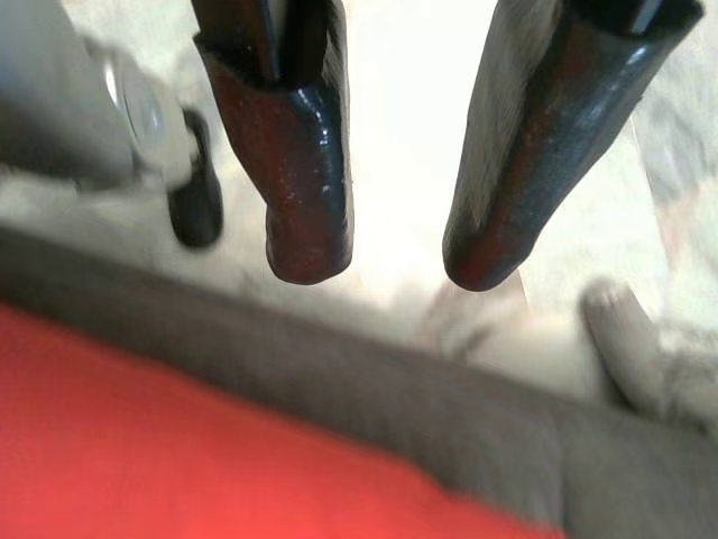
Determine whether pixel column 419, row 156 is located at a distance greater than 110 cm from the camera.
Answer:
no
Report the depth difference of pixel column 230, row 228 with respect to pixel column 504, row 493. In cm, please. Just the number.
Answer:
34.3
Depth estimate for pixel column 261, row 284, please. In cm, please. Just the number.
Answer:
64.5
